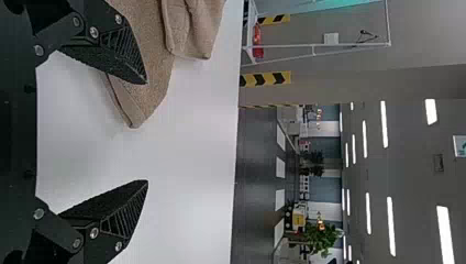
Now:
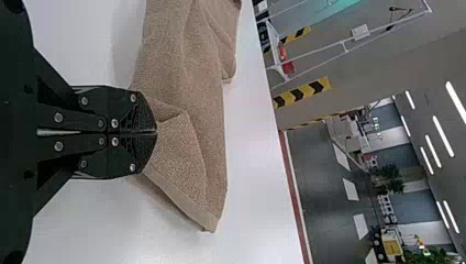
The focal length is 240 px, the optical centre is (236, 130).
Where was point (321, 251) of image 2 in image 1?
[241, 218]
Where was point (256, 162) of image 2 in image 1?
[213, 187]
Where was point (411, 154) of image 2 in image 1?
[337, 146]
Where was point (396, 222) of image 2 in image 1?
[307, 199]
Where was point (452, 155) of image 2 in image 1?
[365, 156]
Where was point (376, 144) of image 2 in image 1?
[313, 132]
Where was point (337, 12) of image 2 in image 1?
[318, 11]
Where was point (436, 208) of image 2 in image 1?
[340, 193]
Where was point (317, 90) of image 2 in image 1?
[278, 81]
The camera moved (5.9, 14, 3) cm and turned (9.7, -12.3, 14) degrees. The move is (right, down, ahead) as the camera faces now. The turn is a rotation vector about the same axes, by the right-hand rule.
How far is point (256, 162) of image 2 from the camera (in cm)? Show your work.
In image 1: (213, 187)
Lens distortion: small
With the camera's turn undone = (213, 187) rotated by (-9.7, 12.3, -14) degrees = (285, 230)
Disparity in y = 230 - 162 = 68 px
Pixels from centre = 230 - 130 = 100 px
Depth = (focal length * move down - pixels from centre * move ahead) / disparity = (240 * 14 - 100 * 3) / 68 = (3360 - 300) / 68 = 3060 / 68 = 45.0 cm
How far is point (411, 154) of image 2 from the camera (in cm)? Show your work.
In image 1: (337, 146)
Lens distortion: small
With the camera's turn undone = (337, 146) rotated by (-9.7, 12.3, -14) degrees = (414, 156)
Disparity in x = 414 - 411 = 3 px, too small to triangulate
Estimated depth ≈ 1230.6 cm
